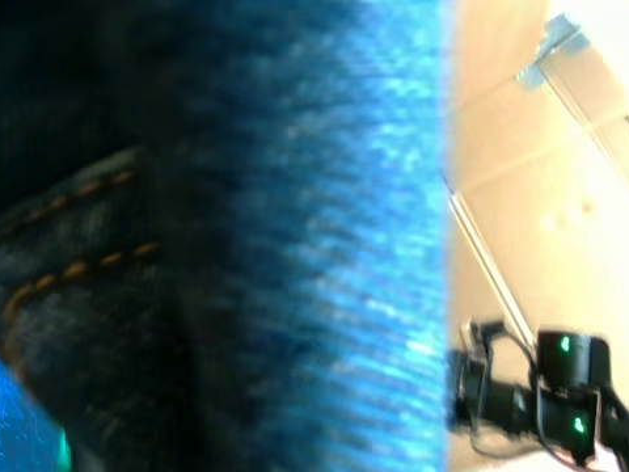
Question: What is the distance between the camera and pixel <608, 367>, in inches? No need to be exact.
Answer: 20

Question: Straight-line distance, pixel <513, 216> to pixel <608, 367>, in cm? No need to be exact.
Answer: 56

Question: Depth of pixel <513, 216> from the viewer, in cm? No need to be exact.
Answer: 101

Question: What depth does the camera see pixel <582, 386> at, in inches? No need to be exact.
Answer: 19

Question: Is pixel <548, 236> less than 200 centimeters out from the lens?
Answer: Yes.

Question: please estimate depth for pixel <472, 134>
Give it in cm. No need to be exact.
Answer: 107

